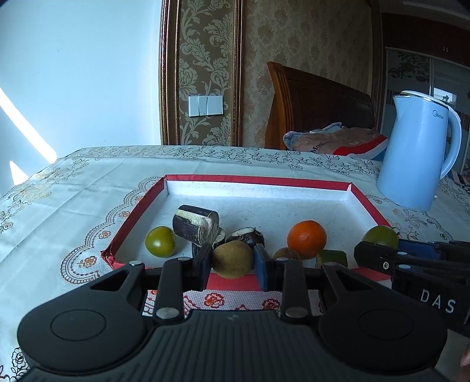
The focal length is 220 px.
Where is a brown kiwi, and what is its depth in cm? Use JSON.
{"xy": [233, 259], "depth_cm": 13.6}
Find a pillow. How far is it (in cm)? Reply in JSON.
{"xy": [335, 142], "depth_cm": 109.7}
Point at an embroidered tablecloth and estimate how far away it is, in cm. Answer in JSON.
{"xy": [73, 188], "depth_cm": 36.7}
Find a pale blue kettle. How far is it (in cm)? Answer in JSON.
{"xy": [419, 151], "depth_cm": 30.3}
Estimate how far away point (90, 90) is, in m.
0.65
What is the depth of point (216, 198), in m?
0.34
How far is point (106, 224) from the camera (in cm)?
27.5
